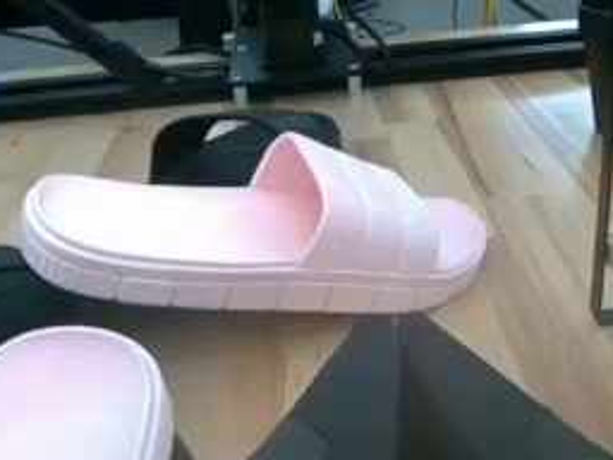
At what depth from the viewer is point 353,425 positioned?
0.07 m

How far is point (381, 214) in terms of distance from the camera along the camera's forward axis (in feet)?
1.24

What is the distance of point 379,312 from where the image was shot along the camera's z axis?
1.285 ft

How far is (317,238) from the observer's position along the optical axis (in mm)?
358

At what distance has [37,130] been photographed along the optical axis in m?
0.71

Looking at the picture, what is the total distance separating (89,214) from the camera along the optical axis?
36.4cm

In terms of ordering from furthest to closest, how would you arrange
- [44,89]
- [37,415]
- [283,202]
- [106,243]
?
[44,89], [283,202], [106,243], [37,415]

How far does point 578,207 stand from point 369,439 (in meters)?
0.46

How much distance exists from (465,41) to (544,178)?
30.3 centimetres

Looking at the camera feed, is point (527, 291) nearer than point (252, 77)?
Yes

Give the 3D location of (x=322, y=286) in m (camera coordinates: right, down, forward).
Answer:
(0.008, 0.026, 0.365)

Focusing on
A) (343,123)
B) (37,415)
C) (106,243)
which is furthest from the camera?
(343,123)

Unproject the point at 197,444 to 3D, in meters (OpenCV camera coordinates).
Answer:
(-0.046, 0.091, 0.333)

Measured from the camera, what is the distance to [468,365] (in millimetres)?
87

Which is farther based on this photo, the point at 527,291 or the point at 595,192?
the point at 595,192

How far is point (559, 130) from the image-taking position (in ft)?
1.98

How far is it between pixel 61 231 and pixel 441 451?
29.7cm

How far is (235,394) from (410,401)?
285 mm

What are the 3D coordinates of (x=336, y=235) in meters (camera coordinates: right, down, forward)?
(0.014, 0.003, 0.362)

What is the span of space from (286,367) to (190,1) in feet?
2.66

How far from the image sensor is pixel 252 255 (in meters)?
0.36

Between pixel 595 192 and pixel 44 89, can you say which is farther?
pixel 44 89
